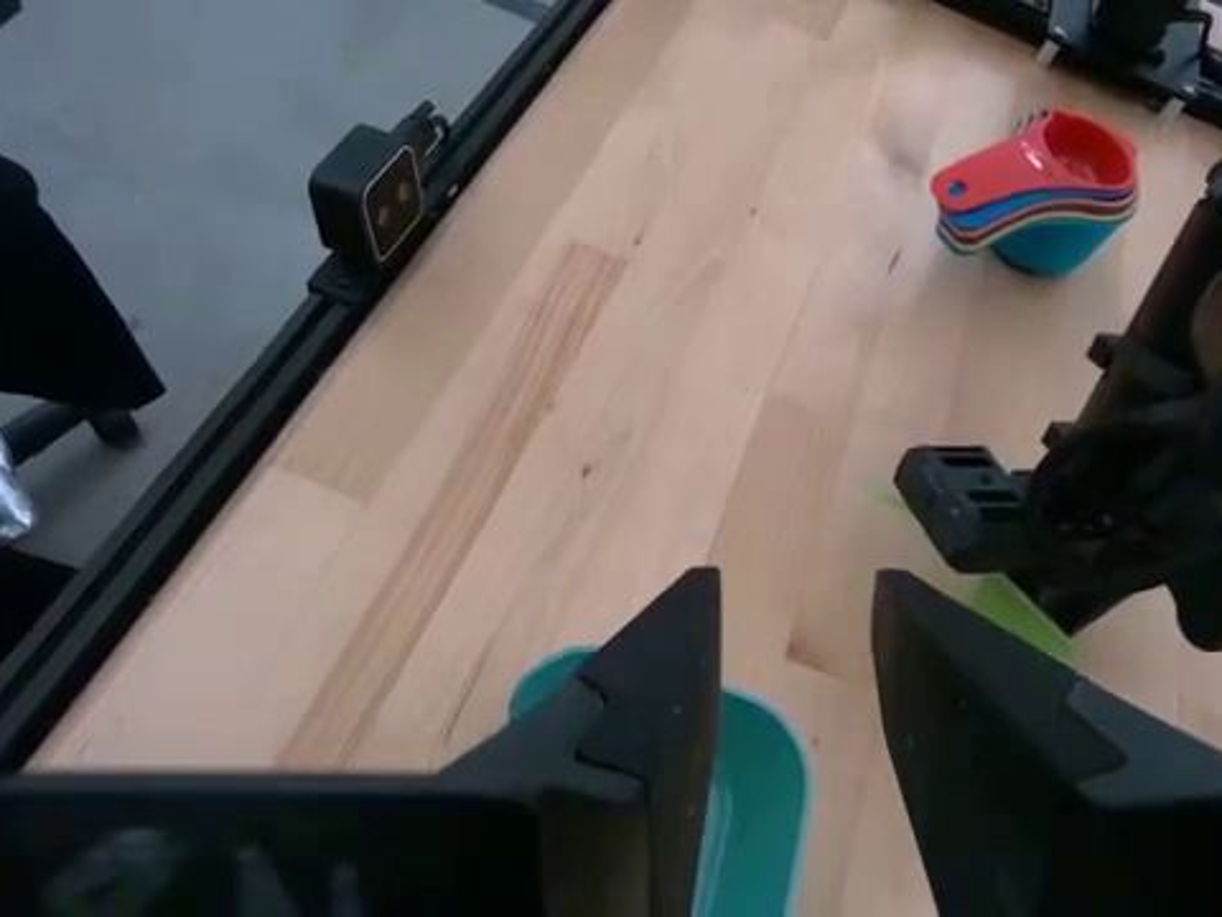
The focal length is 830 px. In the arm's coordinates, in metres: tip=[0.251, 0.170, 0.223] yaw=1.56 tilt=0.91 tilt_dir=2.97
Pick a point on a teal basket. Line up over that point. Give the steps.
Teal basket: pixel (752, 862)
Spot straight below the gripper: (618, 821)
Offset right in the picture ~ 0.044 m
Offset up in the picture ~ -0.016 m
Picture right, in the arm's axes = (cos(yaw), sin(yaw)) = (cos(1.56), sin(1.56)) = (0.011, 1.000)
Picture up, in the arm's axes = (-sin(yaw), cos(yaw)) = (-1.000, 0.011)
Move = offset right * picture right + offset up * picture up = 0.044 * (0.011, 1.000) + (-0.016) * (-1.000, 0.011) = (0.016, 0.044) m
Target = tip + move = (0.251, 0.170) + (0.016, 0.044) = (0.267, 0.214) m
Distance to move = sqrt(0.016**2 + 0.044**2) = 0.047 m
Lined up to begin with (within 0.02 m)? 0.047 >= 0.02, so no
